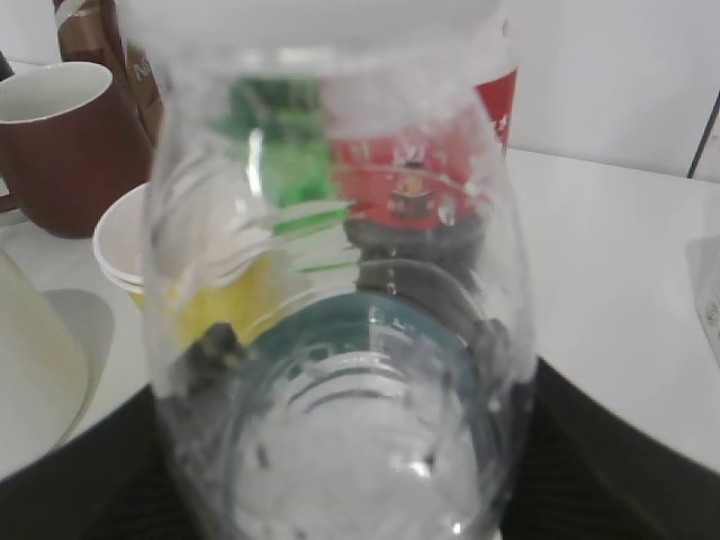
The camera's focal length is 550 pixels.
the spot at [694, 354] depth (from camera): 9.4 inches
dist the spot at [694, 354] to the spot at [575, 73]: 7.2 inches
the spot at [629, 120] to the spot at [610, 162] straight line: 1.1 inches
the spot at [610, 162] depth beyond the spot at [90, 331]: 2.4 inches
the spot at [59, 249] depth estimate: 13.9 inches
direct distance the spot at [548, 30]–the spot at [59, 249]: 13.0 inches
